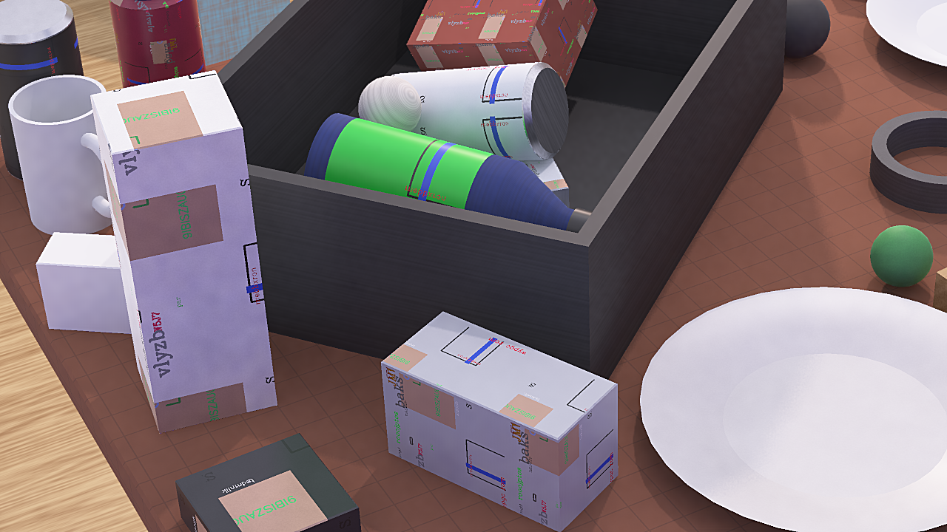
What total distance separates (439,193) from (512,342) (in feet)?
0.526

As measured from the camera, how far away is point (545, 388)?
114.7 cm

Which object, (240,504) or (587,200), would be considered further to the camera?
(587,200)

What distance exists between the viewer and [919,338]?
1.262 m

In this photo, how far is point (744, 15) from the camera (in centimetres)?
138.6

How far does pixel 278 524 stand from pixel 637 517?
0.202m

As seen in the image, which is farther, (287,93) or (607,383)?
(287,93)

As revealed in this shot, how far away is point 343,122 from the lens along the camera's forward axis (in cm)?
134.6

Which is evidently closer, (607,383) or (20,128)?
(607,383)

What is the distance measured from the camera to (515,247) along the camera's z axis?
1.192m

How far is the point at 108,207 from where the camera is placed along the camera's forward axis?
54.68 inches

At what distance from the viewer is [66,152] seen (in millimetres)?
1376

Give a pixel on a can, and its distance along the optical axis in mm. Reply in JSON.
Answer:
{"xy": [495, 108], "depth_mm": 1374}

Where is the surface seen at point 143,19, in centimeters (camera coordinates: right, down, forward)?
(-23.9, -17.8, 148.3)

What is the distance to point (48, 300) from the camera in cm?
131.3

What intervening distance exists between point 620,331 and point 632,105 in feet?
0.991

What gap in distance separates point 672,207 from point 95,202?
39.6 cm

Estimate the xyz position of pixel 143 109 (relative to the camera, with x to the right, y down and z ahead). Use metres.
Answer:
(-0.186, -0.088, 1.158)
